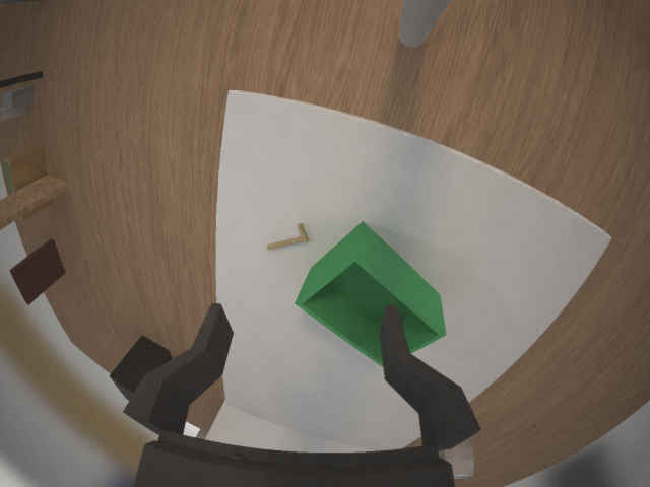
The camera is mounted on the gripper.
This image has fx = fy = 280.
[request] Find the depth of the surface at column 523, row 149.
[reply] 807 mm
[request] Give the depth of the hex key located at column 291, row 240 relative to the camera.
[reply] 413 mm
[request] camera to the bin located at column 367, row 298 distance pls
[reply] 444 mm
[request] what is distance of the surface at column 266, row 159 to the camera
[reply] 365 mm
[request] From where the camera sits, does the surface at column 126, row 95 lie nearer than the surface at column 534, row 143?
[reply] nope
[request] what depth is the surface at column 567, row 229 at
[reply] 306 mm
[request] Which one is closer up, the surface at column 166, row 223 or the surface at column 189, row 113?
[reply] the surface at column 189, row 113
